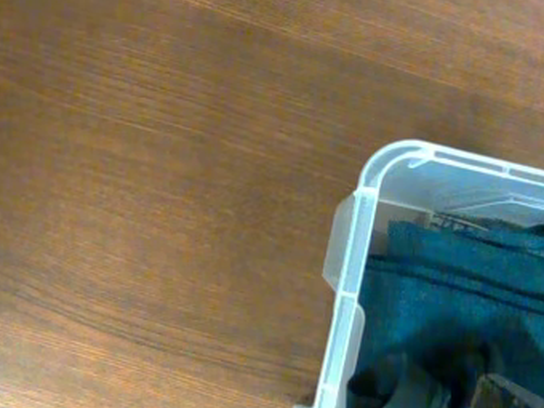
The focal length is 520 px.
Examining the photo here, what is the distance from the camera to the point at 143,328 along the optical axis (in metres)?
0.399

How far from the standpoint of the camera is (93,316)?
1.297ft

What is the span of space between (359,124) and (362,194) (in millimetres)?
153

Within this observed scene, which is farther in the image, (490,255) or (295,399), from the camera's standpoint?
(295,399)

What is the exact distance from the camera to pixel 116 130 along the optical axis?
40.6 cm

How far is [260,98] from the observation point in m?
0.420

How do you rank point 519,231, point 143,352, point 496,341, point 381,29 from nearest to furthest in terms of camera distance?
point 496,341, point 519,231, point 143,352, point 381,29

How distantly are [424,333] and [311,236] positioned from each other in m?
0.122

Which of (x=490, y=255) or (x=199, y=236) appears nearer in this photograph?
(x=490, y=255)

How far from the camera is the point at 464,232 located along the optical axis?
14.41 inches

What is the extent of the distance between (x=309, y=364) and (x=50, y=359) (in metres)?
0.205

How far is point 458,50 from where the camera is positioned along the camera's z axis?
17.29 inches

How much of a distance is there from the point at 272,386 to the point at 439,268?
6.26 inches

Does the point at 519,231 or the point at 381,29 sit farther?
the point at 381,29

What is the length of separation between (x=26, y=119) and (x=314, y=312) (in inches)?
10.87

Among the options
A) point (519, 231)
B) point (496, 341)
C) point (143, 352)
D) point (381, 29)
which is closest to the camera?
point (496, 341)

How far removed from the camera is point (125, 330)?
397 mm

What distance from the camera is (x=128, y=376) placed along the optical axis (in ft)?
1.297

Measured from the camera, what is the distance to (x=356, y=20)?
0.432 meters

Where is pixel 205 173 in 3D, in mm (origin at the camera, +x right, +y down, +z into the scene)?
(-53, -24, 412)

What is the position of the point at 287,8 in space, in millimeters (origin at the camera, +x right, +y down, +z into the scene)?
(11, -157, 427)

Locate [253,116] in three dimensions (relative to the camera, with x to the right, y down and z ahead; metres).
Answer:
(-0.016, -0.070, 0.419)
